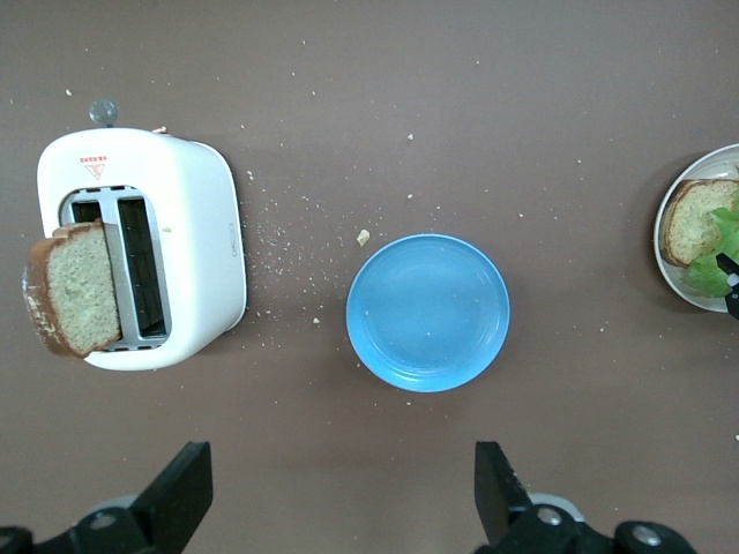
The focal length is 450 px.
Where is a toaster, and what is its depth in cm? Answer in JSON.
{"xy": [159, 191], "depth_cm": 38.6}
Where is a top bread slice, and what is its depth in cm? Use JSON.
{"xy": [67, 276], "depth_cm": 35.0}
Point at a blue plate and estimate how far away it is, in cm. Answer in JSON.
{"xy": [427, 305], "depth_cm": 55.7}
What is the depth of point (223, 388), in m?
0.589
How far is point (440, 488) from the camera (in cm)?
60.9
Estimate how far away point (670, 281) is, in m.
0.538
